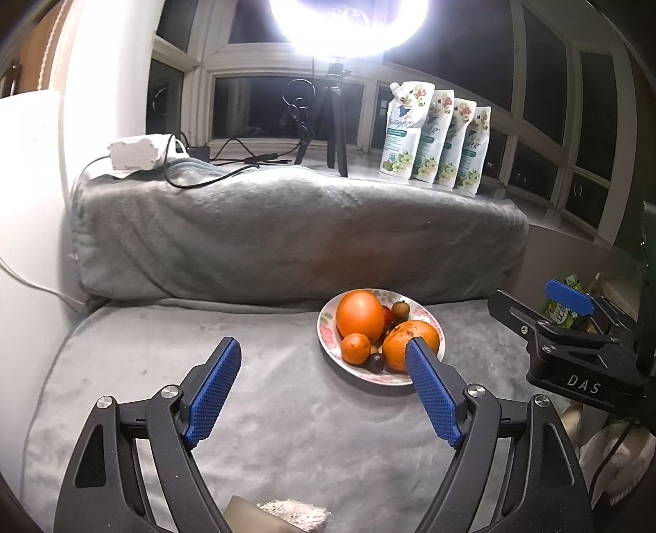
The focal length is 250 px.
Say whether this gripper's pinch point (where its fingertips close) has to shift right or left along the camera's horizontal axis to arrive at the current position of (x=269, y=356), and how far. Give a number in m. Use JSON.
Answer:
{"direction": "left", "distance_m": 0.070}

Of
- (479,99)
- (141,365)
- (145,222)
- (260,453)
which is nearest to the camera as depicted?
(260,453)

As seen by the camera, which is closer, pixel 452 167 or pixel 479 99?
pixel 452 167

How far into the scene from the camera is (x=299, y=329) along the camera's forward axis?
354 mm

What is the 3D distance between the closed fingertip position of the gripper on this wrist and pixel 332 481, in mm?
171

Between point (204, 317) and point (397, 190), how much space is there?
339mm

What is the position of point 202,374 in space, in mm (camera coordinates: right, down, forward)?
(-48, 40, 86)

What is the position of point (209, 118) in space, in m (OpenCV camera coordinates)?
(-0.477, -0.646, 0.837)

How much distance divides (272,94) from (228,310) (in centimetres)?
94.6

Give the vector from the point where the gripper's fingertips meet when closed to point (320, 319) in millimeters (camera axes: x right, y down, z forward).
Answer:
(-4, 28, 206)

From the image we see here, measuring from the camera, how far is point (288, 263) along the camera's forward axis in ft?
1.113

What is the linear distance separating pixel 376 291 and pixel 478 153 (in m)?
0.423

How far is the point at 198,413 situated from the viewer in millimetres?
68

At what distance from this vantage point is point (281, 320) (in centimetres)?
36.7

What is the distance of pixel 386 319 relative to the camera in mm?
356

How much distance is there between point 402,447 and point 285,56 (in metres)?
1.185

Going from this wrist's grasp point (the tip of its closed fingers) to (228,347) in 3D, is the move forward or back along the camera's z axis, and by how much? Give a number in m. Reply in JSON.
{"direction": "back", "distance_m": 0.022}

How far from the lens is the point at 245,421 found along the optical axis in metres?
0.228

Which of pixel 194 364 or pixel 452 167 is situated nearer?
pixel 194 364

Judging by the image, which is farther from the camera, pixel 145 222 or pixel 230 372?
pixel 145 222

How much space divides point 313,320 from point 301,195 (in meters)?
0.182

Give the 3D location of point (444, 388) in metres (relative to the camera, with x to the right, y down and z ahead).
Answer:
(0.044, 0.042, 0.077)

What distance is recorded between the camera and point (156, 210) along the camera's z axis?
27.9 centimetres

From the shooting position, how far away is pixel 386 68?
783 millimetres

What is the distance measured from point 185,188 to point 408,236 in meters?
0.319

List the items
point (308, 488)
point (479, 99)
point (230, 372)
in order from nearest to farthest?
point (230, 372)
point (308, 488)
point (479, 99)

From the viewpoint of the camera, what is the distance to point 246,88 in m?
0.816
